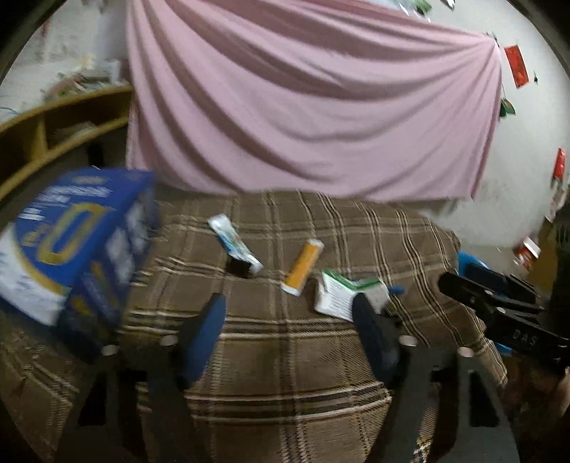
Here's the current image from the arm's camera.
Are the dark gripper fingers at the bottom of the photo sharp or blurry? Blurry
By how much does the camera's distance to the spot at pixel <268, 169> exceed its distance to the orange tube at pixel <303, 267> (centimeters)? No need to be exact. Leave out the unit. 60
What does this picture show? Dark gripper fingers reach toward a few small items on a brown plaid cloth, with a blue box on the left, a pink cloth hanging behind and a camera on the right.
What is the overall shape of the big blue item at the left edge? It is a rectangular box.
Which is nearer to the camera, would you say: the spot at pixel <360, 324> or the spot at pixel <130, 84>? spot at pixel <360, 324>
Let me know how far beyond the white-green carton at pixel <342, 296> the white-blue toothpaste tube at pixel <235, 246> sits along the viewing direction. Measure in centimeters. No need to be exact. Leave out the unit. 5
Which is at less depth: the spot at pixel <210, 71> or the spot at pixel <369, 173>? spot at pixel <210, 71>
